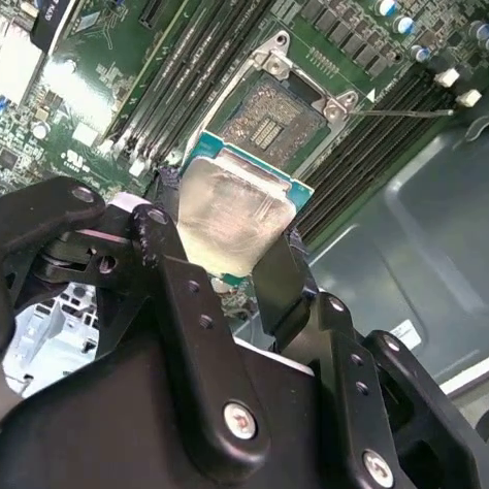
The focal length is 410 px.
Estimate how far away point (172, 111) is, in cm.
25.4
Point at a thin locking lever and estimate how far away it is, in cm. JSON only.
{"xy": [408, 113], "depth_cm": 25.0}
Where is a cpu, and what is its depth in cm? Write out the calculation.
Position in the image: (230, 219)
Opposite edges: (179, 184), (275, 238)
Apparent size = √((275 - 179)² + (238 - 184)²) = 110 px
Physical size ≈ 4.1 cm
Distance from the camera = focal length × physical size / apparent size = 410 × 4.1 / 110 = 15.3 cm
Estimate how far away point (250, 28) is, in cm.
22.6
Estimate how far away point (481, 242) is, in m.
0.203
